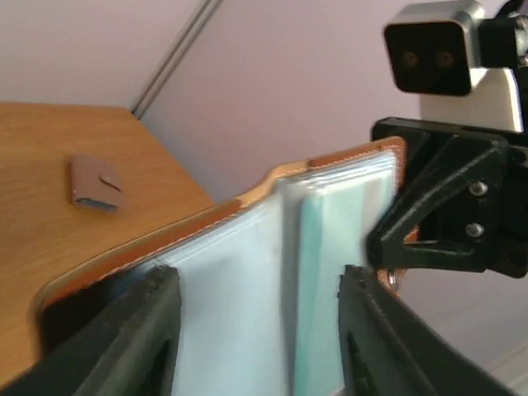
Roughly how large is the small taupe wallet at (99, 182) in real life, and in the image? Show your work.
Real size ≈ 8.0 cm
Edge pixels: (71, 182), (120, 182)
Size in the image = 120 − 71 = 49 px
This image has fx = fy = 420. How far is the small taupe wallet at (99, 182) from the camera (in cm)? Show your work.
Distance from the camera = focal length × real size / size in the image = 420 × 8.0 / 49 = 68.6 cm
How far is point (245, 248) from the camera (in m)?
0.126
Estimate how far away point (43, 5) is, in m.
0.639
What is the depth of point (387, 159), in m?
0.172
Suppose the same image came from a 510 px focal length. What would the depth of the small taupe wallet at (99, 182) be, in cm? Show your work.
Distance from the camera = focal length × real size / size in the image = 510 × 8.0 / 49 = 83.3 cm
